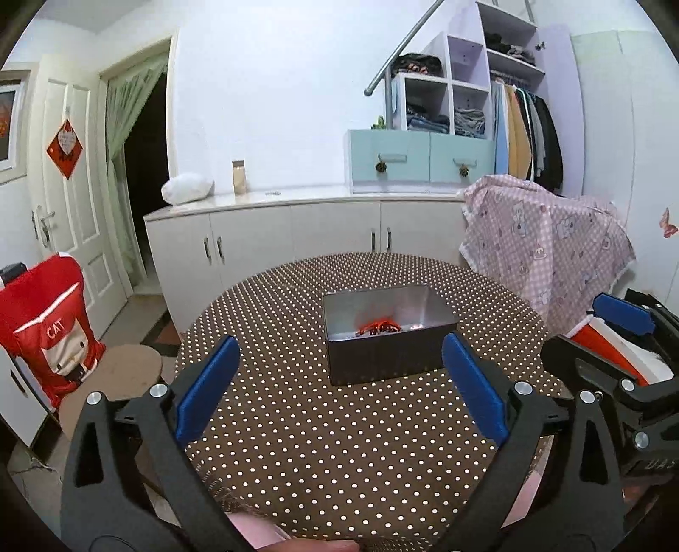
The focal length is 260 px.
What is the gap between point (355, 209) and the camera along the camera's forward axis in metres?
1.070

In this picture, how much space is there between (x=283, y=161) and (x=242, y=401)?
1.390m

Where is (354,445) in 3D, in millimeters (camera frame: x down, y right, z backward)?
(164, 12, -193)

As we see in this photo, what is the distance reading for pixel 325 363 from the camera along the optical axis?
0.972 ft

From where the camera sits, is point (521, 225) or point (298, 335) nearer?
point (298, 335)

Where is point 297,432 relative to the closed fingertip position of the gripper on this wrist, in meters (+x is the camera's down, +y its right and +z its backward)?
(0.124, -0.041, -0.074)

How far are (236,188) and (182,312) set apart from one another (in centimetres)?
74.3

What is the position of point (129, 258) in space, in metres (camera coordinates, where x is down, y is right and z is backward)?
(-0.036, -1.905, -1.795)

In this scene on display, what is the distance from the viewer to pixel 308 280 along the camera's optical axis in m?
0.505

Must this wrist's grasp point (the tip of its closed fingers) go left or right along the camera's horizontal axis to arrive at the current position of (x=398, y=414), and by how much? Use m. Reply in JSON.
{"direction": "right", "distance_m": 0.056}

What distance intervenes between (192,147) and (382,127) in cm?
114.2

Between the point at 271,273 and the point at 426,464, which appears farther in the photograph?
the point at 271,273

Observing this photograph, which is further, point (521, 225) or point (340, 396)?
point (521, 225)

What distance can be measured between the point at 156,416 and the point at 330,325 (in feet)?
0.952

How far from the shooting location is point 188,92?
46.62 inches

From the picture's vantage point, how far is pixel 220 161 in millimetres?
1374

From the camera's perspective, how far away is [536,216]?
2.301ft

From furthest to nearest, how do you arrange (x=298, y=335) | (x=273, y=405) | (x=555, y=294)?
(x=555, y=294) > (x=298, y=335) > (x=273, y=405)

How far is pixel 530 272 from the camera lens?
711 millimetres

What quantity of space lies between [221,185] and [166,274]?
2.065 ft

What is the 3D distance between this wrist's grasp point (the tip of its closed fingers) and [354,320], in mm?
214

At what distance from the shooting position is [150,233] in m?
1.034

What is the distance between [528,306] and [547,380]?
178 mm

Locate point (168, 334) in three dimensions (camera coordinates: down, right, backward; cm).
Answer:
(45.8, -109.2, -135.4)

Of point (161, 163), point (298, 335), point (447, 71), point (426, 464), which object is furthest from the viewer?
point (161, 163)

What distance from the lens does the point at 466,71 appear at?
107.3cm

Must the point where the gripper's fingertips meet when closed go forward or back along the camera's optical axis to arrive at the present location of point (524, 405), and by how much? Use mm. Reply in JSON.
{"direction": "back", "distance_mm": 75}
